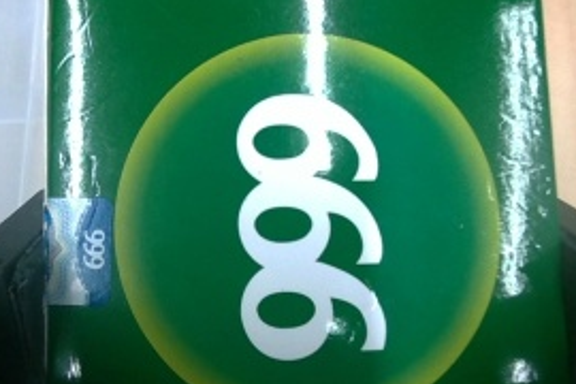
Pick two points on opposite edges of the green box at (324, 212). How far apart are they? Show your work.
Actual size ≈ 8.2 cm
Endpoints: (50, 212), (555, 212)
Apparent size = 555 - 50 = 505 px
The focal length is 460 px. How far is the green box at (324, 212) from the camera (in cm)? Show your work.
Depth = focal length · actual size / apparent size = 460 · 8.2 / 505 = 7.5 cm
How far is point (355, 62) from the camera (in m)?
0.07
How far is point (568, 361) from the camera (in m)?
0.07
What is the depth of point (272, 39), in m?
0.08
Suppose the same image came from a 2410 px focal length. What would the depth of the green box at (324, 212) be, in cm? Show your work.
Depth = focal length · actual size / apparent size = 2410 · 8.2 / 505 = 39.1 cm
